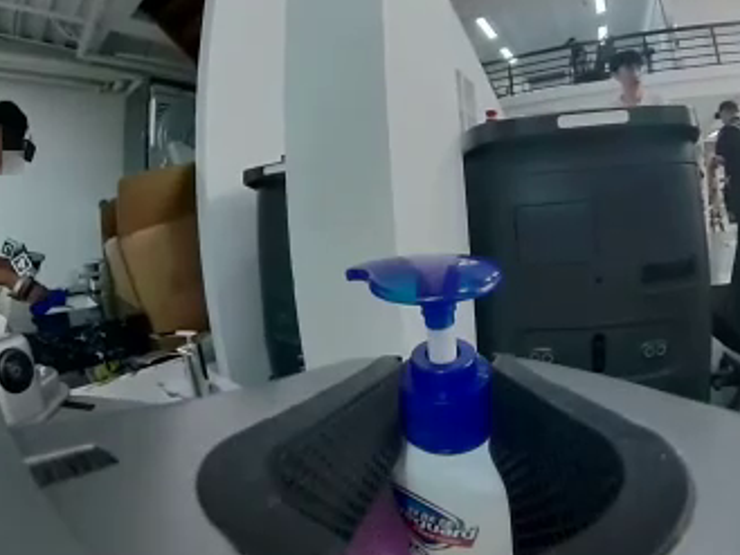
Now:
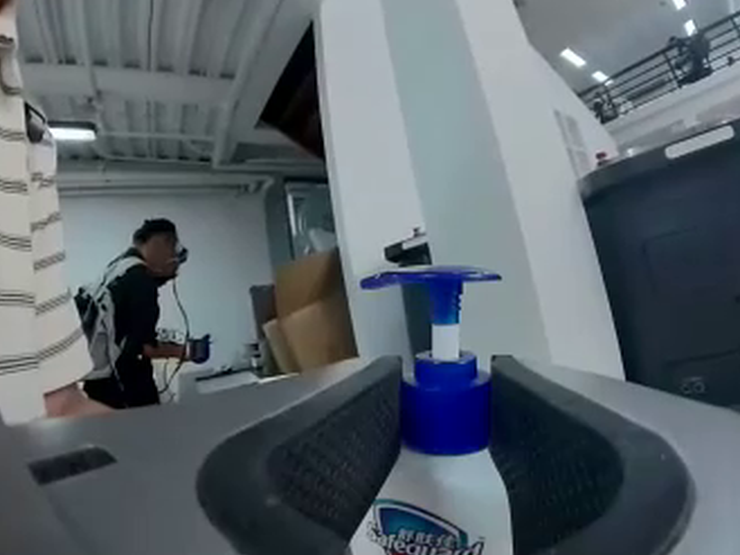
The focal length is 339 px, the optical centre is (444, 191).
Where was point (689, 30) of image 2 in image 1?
[601, 34]
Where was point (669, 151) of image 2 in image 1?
[561, 120]
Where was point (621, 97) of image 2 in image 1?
[521, 77]
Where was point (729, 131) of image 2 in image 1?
[625, 116]
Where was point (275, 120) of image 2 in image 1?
[156, 11]
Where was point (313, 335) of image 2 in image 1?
[156, 259]
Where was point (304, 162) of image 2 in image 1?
[177, 66]
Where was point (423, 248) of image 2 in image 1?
[282, 176]
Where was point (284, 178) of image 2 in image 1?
[151, 79]
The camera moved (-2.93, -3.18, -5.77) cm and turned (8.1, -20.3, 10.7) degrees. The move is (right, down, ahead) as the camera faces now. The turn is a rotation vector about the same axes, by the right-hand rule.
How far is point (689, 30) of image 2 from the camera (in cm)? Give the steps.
Same point in image 1: (601, 34)
Lens distortion: too large to triangulate
Depth ≈ 444.1 cm
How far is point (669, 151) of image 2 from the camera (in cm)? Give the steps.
Same point in image 1: (561, 120)
Lens distortion: too large to triangulate
Depth ≈ 54.7 cm
